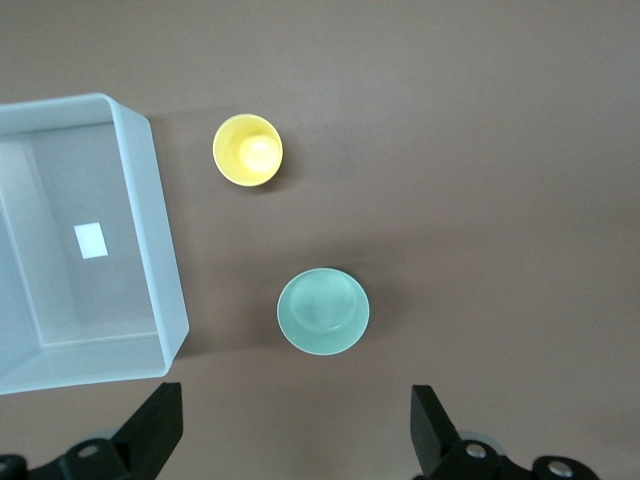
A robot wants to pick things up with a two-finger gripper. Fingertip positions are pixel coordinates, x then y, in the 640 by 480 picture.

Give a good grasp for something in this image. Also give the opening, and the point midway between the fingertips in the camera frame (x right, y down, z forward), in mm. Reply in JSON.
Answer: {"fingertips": [[352, 307], [375, 307]], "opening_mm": 32, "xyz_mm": [57, 88, 542]}

